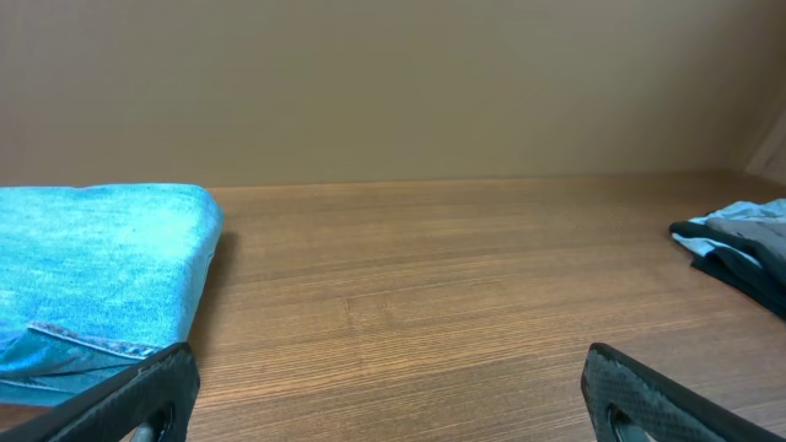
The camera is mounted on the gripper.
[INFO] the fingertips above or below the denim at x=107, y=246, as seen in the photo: below
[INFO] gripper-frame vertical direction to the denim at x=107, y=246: down
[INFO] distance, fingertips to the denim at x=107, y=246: 348 mm
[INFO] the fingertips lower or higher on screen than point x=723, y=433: higher
